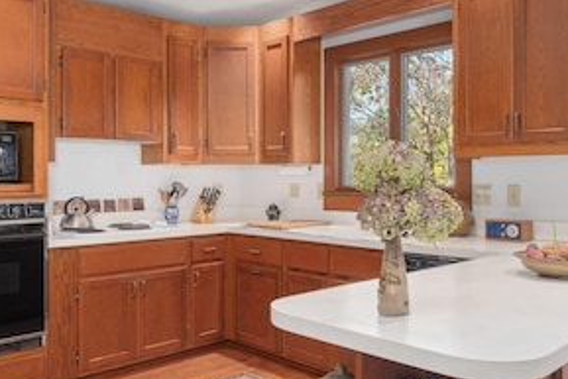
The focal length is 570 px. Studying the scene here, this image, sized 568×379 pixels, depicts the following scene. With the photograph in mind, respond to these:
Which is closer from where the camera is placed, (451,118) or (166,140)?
(451,118)

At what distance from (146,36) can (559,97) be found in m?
2.71

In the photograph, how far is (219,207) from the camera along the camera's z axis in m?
4.80

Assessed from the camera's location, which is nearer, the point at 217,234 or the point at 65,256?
the point at 65,256

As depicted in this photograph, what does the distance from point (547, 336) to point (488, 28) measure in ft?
6.80

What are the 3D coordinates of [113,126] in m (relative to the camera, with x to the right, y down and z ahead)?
(-1.14, -0.43, 3.85)

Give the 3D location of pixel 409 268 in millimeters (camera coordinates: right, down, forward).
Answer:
(671, 411, 2985)

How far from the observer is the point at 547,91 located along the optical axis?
2.67m

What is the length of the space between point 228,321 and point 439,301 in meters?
2.68

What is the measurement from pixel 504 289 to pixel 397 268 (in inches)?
20.9

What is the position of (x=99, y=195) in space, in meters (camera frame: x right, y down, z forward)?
(-1.30, 0.03, 4.08)

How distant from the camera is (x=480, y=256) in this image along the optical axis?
2678 millimetres

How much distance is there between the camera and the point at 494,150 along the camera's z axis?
9.44ft

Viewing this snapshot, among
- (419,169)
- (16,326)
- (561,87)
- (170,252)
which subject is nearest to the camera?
(419,169)

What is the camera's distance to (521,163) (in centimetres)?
309

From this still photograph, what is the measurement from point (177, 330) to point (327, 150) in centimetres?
162

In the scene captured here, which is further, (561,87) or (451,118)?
(451,118)

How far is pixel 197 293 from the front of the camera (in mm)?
3903

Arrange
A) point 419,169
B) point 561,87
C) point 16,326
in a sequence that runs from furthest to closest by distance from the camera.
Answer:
1. point 16,326
2. point 561,87
3. point 419,169

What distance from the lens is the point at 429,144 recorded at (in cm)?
360

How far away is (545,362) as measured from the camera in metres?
1.09

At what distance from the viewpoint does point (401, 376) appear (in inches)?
55.9

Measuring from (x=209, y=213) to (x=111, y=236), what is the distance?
1084 mm
